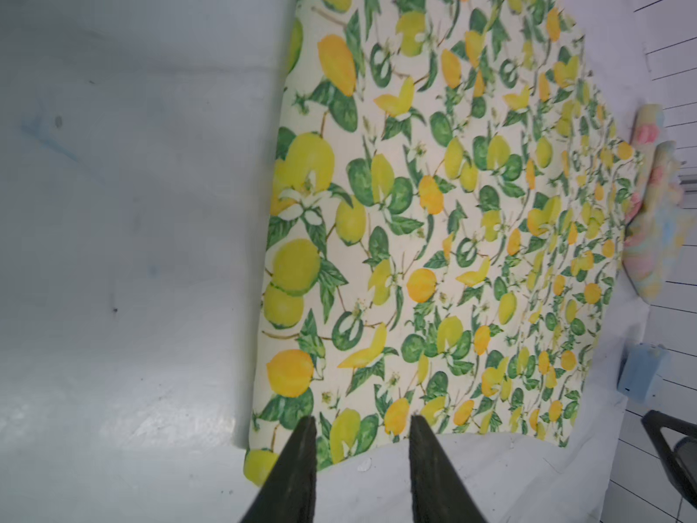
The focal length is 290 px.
(1) Need depth of the surface at (597, 457) from the camera. (Unit: centimeters) No need to be exact.
Solution: Somewhere near 51 cm.
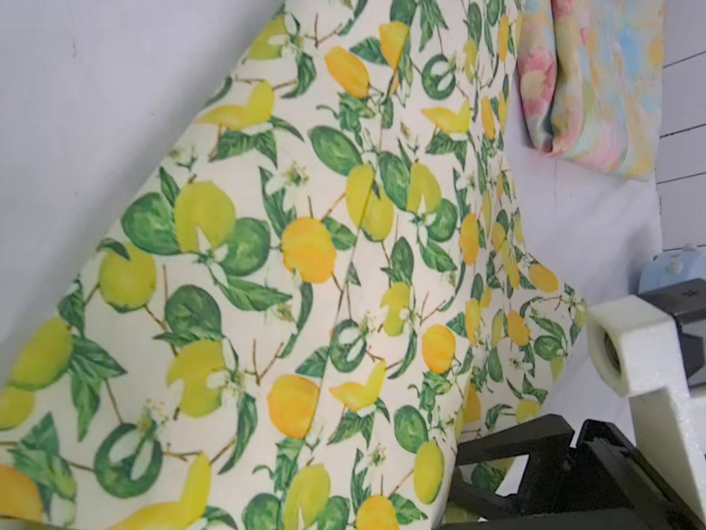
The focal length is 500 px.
(2) Need depth of the surface at (657, 236) from the camera. (Unit: centimeters) No need to be exact.
Solution: Somewhere near 61 cm.
